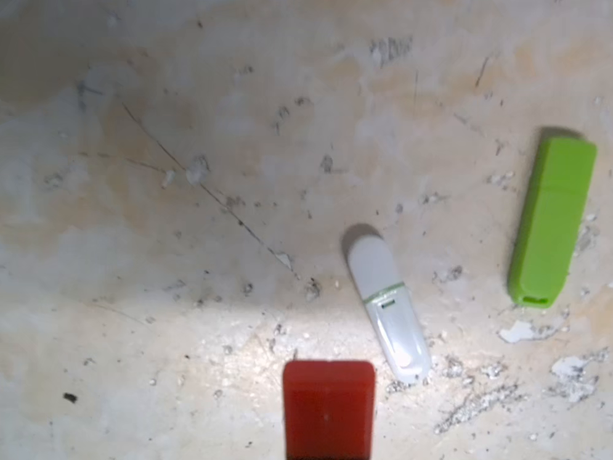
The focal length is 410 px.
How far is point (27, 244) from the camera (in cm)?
15.0
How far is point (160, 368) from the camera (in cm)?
16.5
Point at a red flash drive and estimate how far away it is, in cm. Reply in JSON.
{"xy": [326, 387], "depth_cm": 7.0}
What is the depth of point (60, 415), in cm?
16.7
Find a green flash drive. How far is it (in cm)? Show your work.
Location: (557, 192)
Edges: (522, 216), (578, 228)
Size in pixels = sqrt((578 - 522)**2 + (228 - 216)**2) = 57 px
Real size ~ 2.1 cm
Distance from the camera = focal length * real size / size in pixels = 410 * 2.1 / 57 = 15.1 cm
